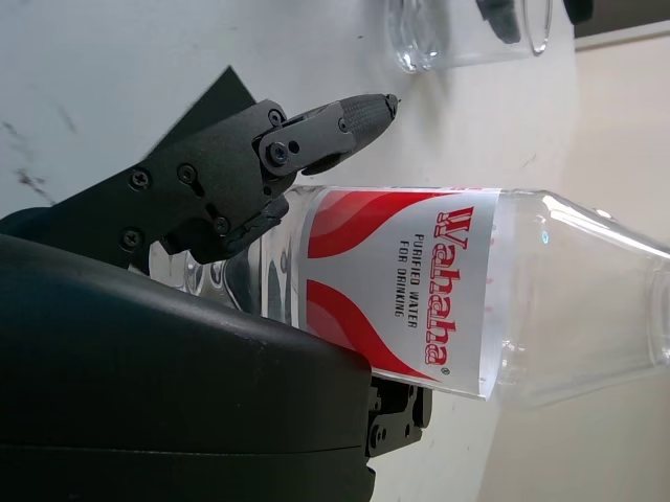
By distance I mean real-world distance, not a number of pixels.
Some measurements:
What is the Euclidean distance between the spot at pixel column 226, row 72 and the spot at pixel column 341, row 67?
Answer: 8.0 centimeters
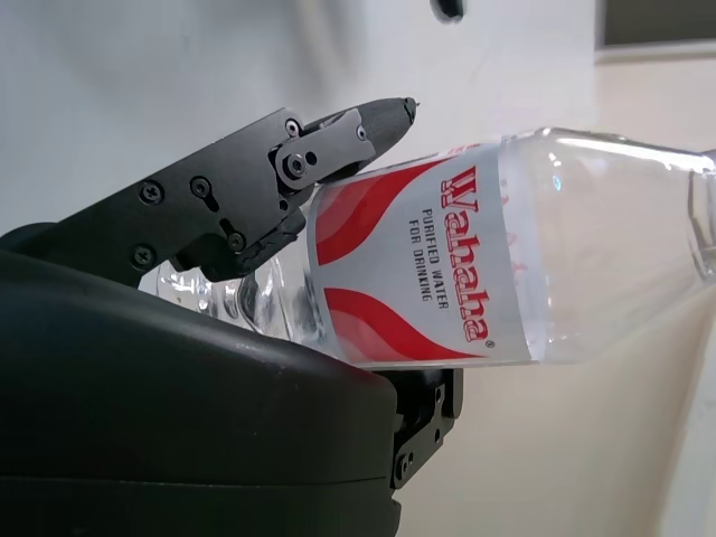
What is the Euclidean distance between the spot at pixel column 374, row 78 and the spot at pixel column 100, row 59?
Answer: 19.1 centimeters
